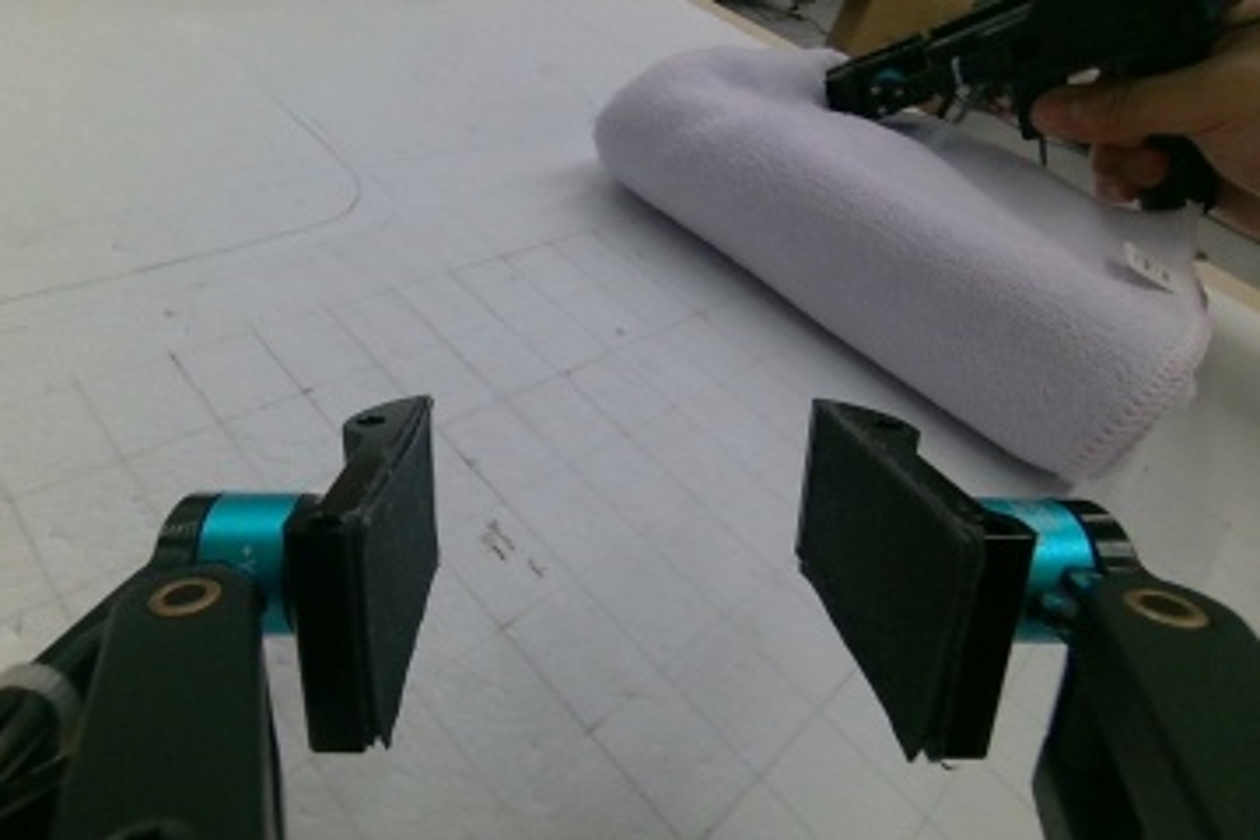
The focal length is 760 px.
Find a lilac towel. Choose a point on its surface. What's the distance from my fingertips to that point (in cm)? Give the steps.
Where the fingertips would meet: at (611, 469), depth ≈ 11.4 cm
Lilac towel: at (960, 264), depth ≈ 20.5 cm
Ahead = object depth - fingertip depth = 20.5 - 11.4 = 9.1 cm
Right of the fingertips ≈ 10.3 cm
Down from the fingertips ≈ -5.0 cm
Distance = sqrt(ahead^2 + right^2 + down^2) = sqrt(9.1^2 + 10.3^2 + (-5.0)^2) = 14.6 cm
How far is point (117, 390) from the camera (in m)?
0.160
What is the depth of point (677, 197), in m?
0.244
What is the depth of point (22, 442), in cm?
14.5
